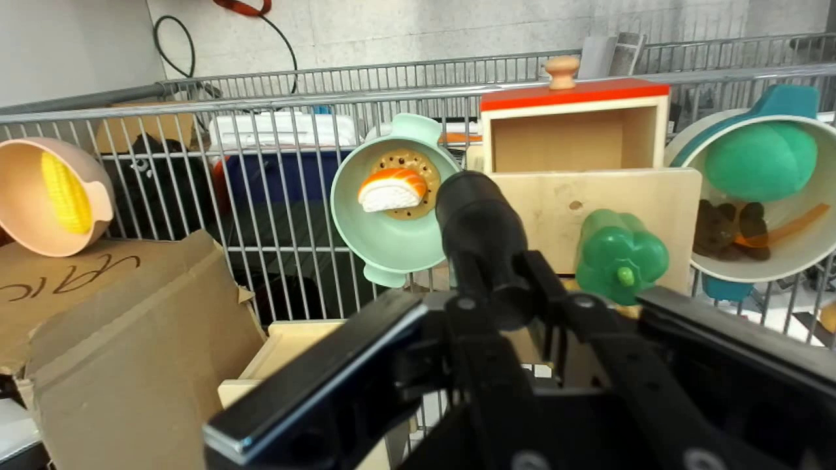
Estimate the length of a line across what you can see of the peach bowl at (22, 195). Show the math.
True span ≈ 11.8 cm
Edges: (57, 140), (57, 257)
Span in the image = 257 - 140 = 117 px
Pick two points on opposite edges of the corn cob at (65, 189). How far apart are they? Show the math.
True span ≈ 8.1 cm
Edges: (53, 155), (81, 234)
Span in the image = √((81 - 53)² + (234 - 155)²) = 84 px
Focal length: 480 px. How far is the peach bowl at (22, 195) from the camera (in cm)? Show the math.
Depth = focal length · true span / span in the image = 480 · 11.8 / 117 = 48.4 cm
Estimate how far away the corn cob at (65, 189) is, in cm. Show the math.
Depth = focal length · true span / span in the image = 480 · 8.1 / 84 = 46.3 cm
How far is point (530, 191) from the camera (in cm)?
31.5
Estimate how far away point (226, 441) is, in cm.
7.8
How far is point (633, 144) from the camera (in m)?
0.351
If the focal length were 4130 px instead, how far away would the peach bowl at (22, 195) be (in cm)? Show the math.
Depth = focal length · true span / span in the image = 4130 · 11.8 / 117 = 416.5 cm
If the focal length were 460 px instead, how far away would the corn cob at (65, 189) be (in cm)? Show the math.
Depth = focal length · true span / span in the image = 460 · 8.1 / 84 = 44.4 cm
